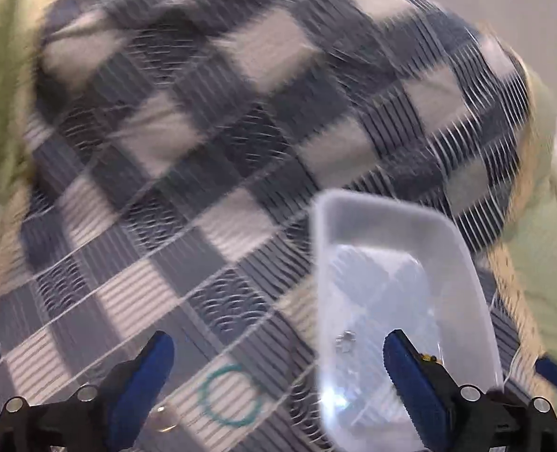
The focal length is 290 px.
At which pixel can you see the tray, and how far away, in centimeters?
(393,230), 36.3 centimeters

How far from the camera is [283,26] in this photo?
0.773ft

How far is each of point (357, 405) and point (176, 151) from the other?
0.329 m

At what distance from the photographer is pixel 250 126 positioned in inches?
11.21

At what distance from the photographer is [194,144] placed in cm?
28.9

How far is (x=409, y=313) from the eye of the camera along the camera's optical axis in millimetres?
335

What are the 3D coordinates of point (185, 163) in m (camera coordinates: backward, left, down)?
(-0.300, 0.100, -0.069)

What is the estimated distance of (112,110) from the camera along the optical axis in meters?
0.251

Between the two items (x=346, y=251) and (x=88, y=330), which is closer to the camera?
(x=88, y=330)

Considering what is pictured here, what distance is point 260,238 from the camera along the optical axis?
361 millimetres

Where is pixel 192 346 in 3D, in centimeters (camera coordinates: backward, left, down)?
(-26.9, 8.9, 12.2)

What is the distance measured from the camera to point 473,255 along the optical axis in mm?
378

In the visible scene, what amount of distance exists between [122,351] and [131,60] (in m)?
0.297

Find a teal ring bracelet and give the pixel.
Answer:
[231, 396]

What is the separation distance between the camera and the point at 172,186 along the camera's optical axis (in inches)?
12.31

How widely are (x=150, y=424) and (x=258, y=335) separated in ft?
0.484

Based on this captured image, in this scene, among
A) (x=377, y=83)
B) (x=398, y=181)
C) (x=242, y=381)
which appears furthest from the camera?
(x=398, y=181)

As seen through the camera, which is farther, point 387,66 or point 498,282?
point 498,282

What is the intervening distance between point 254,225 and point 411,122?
0.226m
